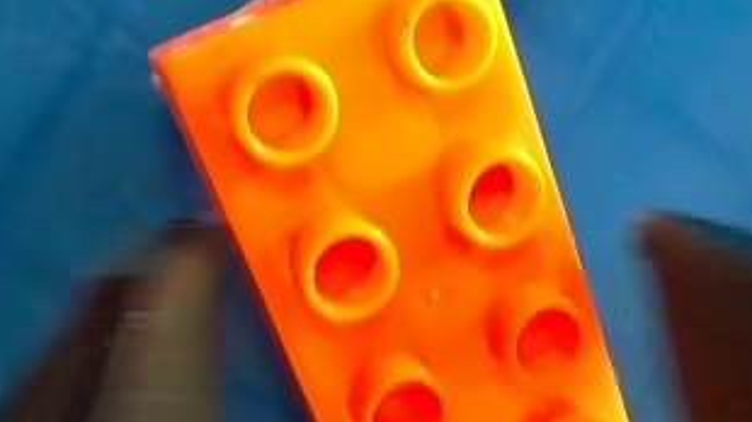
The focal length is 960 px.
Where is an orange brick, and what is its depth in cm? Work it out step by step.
Location: (413, 316)
Edge pixels: (275, 326), (562, 197)
Apparent size = √((562 - 275)² + (326 - 197)²) = 315 px
Real size ≈ 3.1 cm
Distance from the camera = focal length × real size / apparent size = 960 × 3.1 / 315 = 9.4 cm
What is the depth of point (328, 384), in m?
0.093
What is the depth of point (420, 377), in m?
0.093
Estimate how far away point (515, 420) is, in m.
0.097
